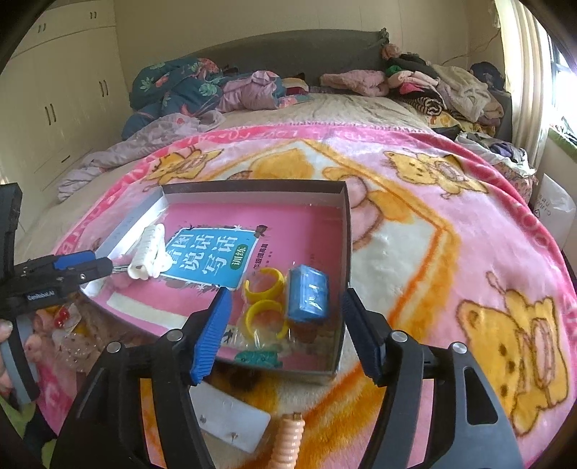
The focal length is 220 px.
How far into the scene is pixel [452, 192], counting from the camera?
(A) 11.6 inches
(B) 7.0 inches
A

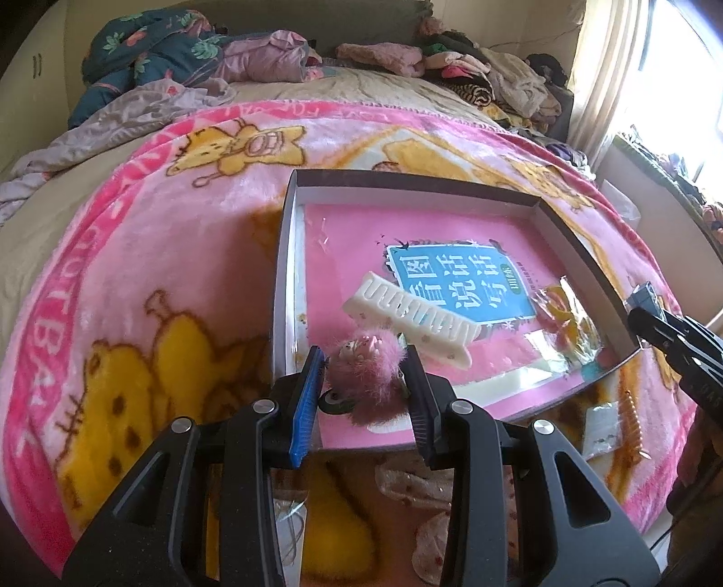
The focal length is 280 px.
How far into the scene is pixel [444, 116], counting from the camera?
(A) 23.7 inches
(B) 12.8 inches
A

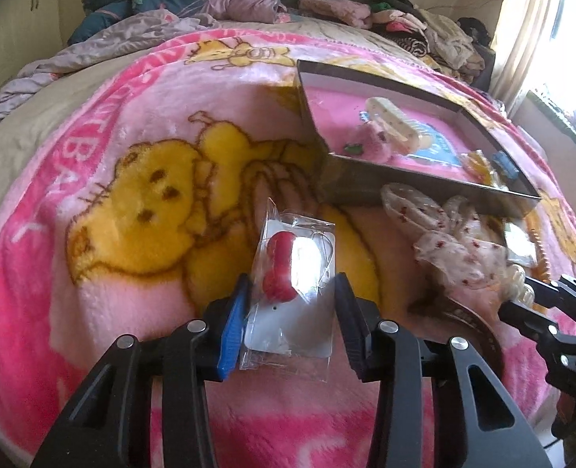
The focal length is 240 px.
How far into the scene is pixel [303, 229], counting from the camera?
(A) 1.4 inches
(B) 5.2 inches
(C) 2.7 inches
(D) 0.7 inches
B

